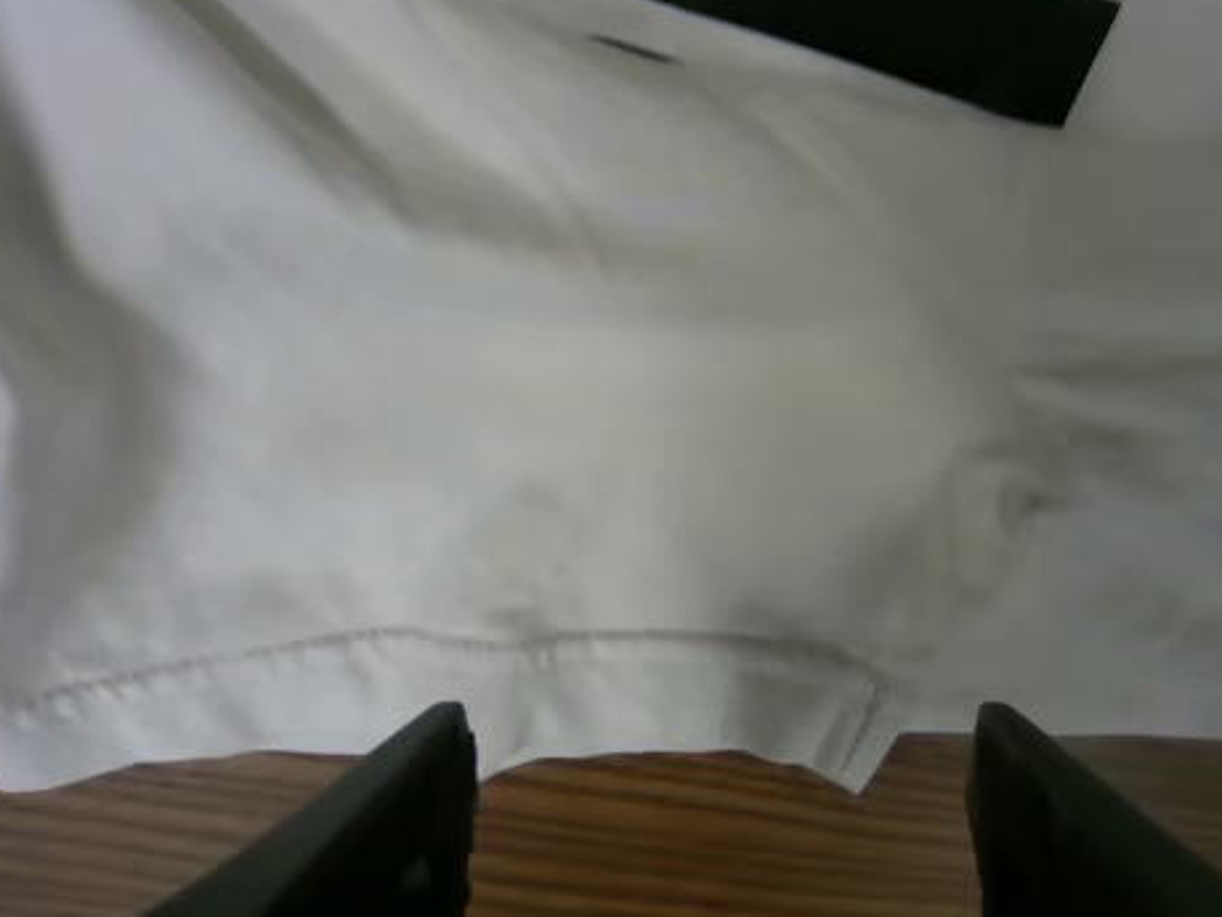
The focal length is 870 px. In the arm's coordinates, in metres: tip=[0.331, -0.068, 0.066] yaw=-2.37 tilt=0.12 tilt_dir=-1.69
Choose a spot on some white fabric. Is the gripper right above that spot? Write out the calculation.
White fabric: pixel (713, 400)
Going straight down, the gripper lands at: (688, 466)
Offset right in the picture ≈ 0.005 m
Offset up in the picture ≈ 0.014 m
Picture right, in the arm's axes = (cos(yaw), sin(yaw)) = (cos(-2.37), sin(-2.37)) = (-0.717, -0.697)
Picture up, in the arm's axes = (-sin(yaw), cos(yaw)) = (0.697, -0.717)
Move = offset right × picture right + offset up × picture up = 0.005 × (-0.717, -0.697) + 0.014 × (0.697, -0.717) = (0.006, -0.014) m
Goal = tip + move = (0.331, -0.068) + (0.006, -0.014) = (0.337, -0.082) m
Length of the move = √(0.006² + (-0.014)²) = 0.015 m
Lined up (within 0.02 m)? 0.015 < 0.02, so yes
